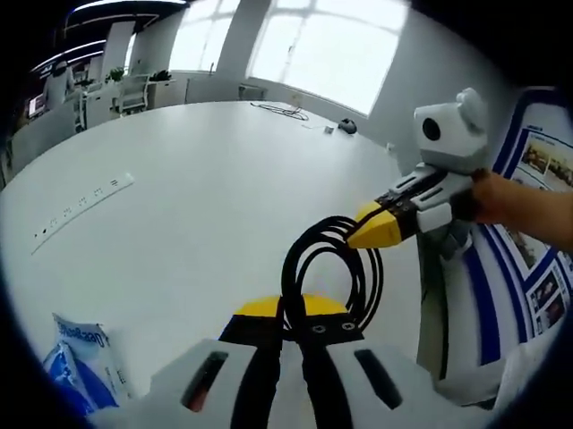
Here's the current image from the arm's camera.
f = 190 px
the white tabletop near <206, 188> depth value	31.8 centimetres
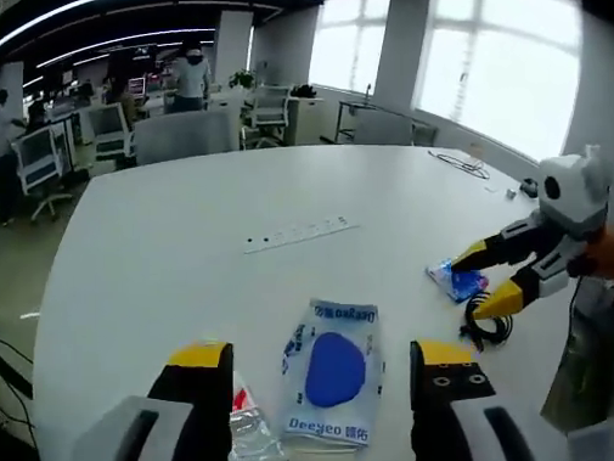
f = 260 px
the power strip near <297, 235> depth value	54.0 centimetres
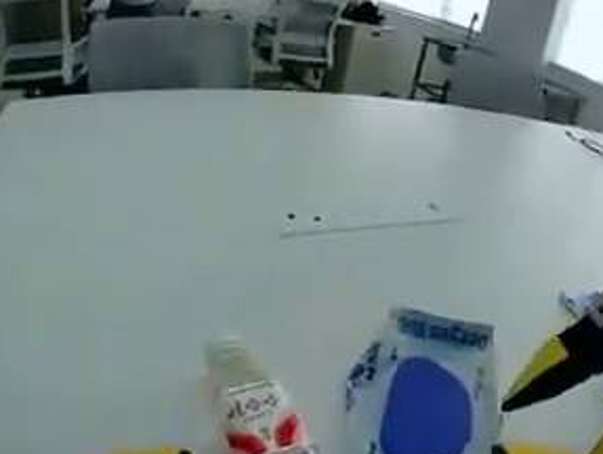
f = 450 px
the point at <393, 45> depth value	335.6 centimetres
